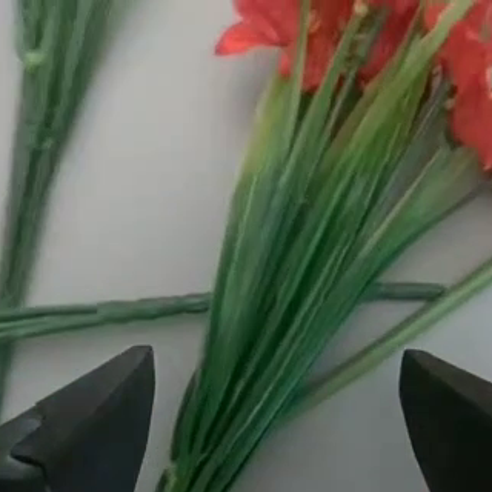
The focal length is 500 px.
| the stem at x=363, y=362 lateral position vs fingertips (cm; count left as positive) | -2.3 |
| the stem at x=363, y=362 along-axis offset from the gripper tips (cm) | 1.7 |
